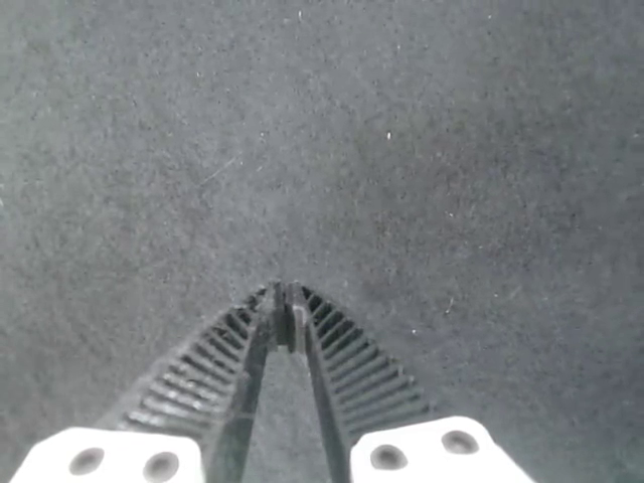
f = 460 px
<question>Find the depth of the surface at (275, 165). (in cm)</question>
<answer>Around 15.0cm.</answer>
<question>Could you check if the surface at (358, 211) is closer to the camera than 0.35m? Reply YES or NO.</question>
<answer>YES.</answer>
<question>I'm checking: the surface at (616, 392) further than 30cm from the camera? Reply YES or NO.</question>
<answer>NO.</answer>
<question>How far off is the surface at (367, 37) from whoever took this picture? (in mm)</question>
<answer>Around 142mm.</answer>
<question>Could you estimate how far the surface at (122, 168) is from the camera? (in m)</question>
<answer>Around 0.160m.</answer>
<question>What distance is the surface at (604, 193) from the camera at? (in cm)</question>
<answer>Around 13.3cm.</answer>
